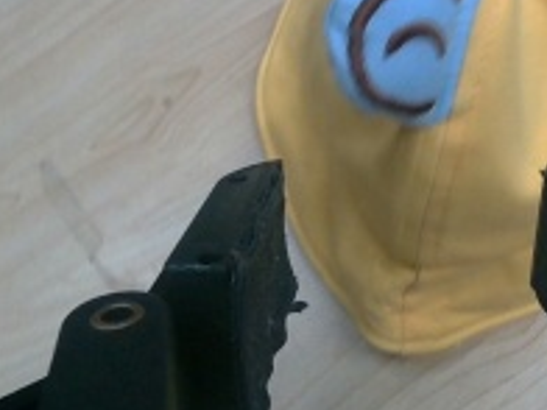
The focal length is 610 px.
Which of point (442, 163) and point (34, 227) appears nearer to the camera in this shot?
point (442, 163)

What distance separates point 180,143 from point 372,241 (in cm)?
11.7

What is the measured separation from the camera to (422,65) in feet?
0.470

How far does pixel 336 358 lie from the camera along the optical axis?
23.5cm

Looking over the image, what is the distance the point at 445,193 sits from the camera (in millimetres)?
167

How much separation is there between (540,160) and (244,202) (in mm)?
107

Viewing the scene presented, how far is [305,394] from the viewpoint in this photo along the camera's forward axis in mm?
233

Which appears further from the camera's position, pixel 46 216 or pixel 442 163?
pixel 46 216

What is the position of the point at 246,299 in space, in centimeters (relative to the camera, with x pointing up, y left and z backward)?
(-1.2, 0.3, -8.0)

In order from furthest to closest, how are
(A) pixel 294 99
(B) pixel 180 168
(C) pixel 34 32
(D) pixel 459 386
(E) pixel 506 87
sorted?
1. (C) pixel 34 32
2. (B) pixel 180 168
3. (A) pixel 294 99
4. (D) pixel 459 386
5. (E) pixel 506 87

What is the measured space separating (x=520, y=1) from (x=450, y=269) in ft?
0.289

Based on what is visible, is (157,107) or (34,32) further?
(34,32)

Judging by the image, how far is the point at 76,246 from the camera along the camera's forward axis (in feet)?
0.914

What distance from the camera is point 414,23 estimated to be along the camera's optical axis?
137 millimetres

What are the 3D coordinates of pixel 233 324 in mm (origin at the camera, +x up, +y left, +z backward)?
(-15, 5, -78)

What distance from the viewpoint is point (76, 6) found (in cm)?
33.0

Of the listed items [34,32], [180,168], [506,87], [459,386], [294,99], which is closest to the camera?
[506,87]

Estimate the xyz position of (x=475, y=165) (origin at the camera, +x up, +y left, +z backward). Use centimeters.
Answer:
(1.1, -5.6, -16.0)

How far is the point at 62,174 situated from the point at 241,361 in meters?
0.235

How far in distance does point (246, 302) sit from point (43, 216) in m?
0.230

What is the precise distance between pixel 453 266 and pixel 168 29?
0.194m

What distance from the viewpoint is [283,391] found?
0.773 feet

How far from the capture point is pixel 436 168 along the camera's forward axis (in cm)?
16.2
